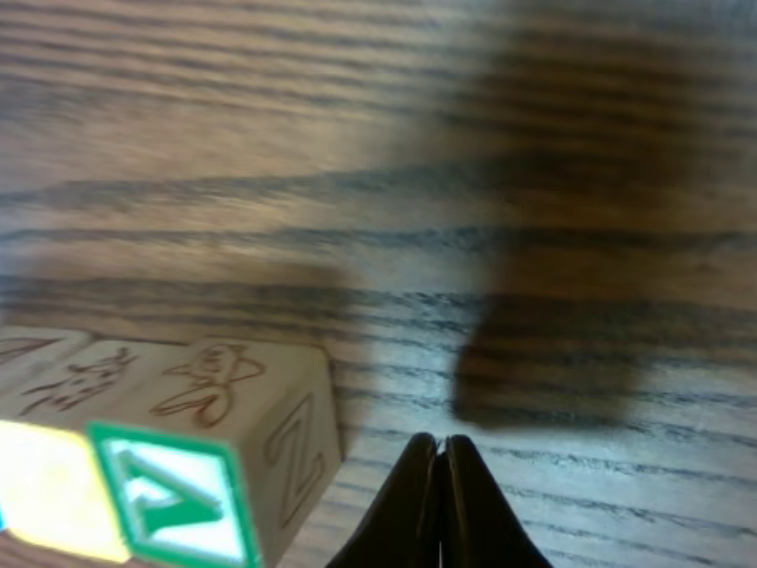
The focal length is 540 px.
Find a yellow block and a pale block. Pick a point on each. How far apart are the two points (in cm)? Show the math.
Yellow block: pixel (35, 458), depth ≈ 9.6 cm
Pale block: pixel (218, 441), depth ≈ 8.2 cm
Offset in the image plane ≈ 3.9 cm
Depth offset = 9.6 - 8.2 = 1.4 cm
Total distance = √(offset in the image plane² + depth offset²) = √(3.9² + 1.4²) = 4.1 cm
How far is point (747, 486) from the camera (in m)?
0.093
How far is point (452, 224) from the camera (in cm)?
9.2
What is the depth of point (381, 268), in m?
0.098
